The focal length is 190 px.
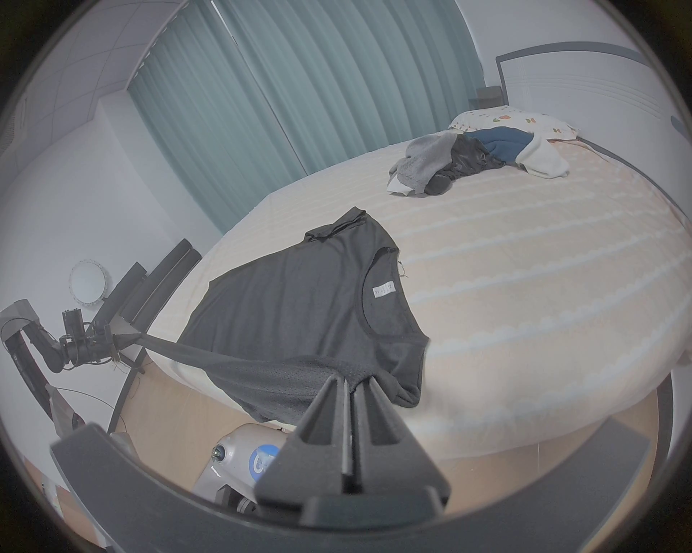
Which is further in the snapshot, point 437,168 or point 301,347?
point 437,168

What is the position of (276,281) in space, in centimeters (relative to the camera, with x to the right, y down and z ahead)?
(-15.8, 1.0, 41.0)

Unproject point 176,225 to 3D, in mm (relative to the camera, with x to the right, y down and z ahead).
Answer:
(-2010, -617, 1698)

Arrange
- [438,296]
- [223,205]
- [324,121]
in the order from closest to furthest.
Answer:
[438,296]
[324,121]
[223,205]

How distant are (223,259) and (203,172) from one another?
181.1cm

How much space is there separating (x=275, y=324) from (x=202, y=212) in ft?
8.616

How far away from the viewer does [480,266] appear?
23.0 cm

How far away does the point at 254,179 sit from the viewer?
1.695 m

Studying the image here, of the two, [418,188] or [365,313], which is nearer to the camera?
[365,313]

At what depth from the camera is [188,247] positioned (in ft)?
5.995

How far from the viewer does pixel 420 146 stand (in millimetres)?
419

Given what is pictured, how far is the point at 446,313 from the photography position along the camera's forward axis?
0.209m

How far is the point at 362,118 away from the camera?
1183 millimetres

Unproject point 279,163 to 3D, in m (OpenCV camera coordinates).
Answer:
(-0.620, -1.074, 1.536)

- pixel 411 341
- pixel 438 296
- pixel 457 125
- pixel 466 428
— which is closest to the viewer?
pixel 466 428

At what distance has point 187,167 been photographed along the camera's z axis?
155.7 centimetres

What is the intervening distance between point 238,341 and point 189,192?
8.563ft

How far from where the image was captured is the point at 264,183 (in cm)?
171.1

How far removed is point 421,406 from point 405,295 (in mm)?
145

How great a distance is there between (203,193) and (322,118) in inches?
68.22

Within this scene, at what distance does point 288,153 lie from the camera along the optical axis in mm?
1459

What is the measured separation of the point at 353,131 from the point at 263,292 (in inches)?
59.34

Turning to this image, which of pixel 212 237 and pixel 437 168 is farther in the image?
pixel 212 237
